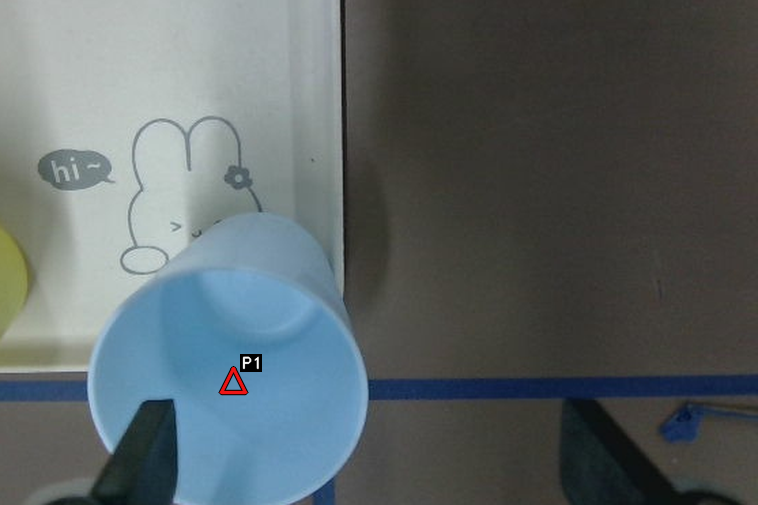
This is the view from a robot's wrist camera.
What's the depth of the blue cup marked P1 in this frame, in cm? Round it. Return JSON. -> {"estimate_cm": 23}
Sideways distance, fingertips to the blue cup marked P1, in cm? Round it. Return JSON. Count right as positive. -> {"right_cm": -5}
